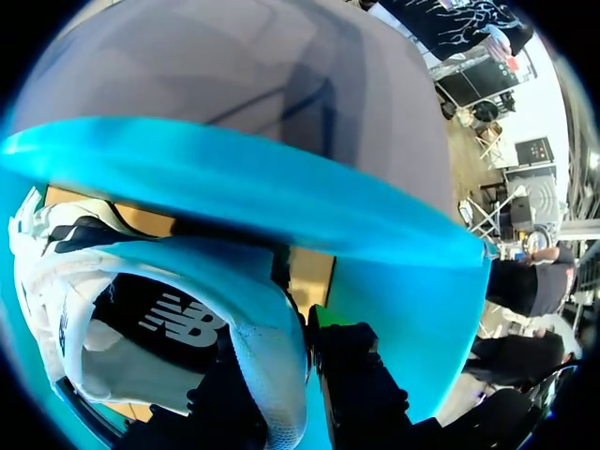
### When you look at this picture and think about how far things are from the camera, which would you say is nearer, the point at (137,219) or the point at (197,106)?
point at (137,219)

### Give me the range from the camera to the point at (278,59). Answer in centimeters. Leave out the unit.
17.9

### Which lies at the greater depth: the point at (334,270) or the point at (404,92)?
point at (404,92)

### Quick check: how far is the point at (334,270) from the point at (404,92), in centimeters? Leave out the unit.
32.5

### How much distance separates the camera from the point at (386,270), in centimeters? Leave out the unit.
11.3

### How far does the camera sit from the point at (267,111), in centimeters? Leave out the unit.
17.2

